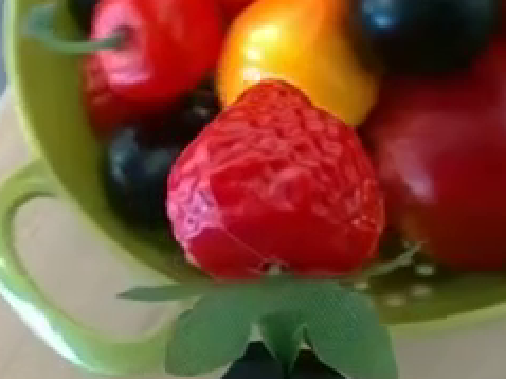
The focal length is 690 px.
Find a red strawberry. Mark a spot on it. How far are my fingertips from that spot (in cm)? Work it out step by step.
Where the fingertips would meet: pixel (279, 376), depth ≈ 11.0 cm
Red strawberry: pixel (274, 187), depth ≈ 9.4 cm
Forward = object depth − fingertip depth = 9.4 − 11.0 = -1.6 cm
Right of the fingertips ≈ -0.2 cm
Down from the fingertips ≈ -2.9 cm
Straight-line distance = √(forward² + right² + down²) = √((-1.6)² + (-0.2)² + (-2.9)²) = 3.3 cm
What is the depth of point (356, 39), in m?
0.120
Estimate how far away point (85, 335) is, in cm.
12.4
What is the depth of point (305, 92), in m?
0.118
